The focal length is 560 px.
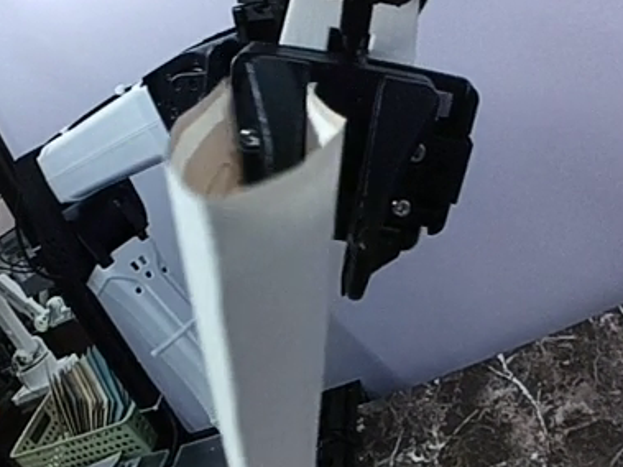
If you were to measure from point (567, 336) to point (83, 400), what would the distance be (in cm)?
72.2

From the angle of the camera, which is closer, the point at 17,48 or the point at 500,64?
the point at 500,64

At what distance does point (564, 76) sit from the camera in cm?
58.0

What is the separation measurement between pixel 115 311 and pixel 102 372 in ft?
1.548

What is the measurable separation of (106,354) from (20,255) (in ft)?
0.987

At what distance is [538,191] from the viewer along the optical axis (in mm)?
625

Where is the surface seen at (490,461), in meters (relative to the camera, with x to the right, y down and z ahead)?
(0.176, 0.218, 0.498)

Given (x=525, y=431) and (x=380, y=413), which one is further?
(x=380, y=413)

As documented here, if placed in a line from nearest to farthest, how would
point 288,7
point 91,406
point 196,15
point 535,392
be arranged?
point 288,7 < point 535,392 < point 196,15 < point 91,406

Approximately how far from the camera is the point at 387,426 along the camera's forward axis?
2.052 ft

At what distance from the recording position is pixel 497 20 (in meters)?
0.569

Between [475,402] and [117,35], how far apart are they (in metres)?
0.590

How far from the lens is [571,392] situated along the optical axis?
1.730ft

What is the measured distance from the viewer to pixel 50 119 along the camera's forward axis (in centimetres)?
65.8

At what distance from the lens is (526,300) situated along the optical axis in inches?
26.42

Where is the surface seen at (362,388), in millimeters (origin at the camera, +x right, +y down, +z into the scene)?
(69, 206, 730)

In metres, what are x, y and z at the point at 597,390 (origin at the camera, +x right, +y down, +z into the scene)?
(0.293, 0.155, 0.509)

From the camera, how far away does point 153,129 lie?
1.122ft

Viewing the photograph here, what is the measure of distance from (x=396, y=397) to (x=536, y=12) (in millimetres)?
482

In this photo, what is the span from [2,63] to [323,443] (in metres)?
0.630

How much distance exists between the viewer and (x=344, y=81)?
0.184 metres

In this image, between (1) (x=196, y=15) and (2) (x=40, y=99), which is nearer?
(1) (x=196, y=15)

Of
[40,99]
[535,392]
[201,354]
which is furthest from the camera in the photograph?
[40,99]
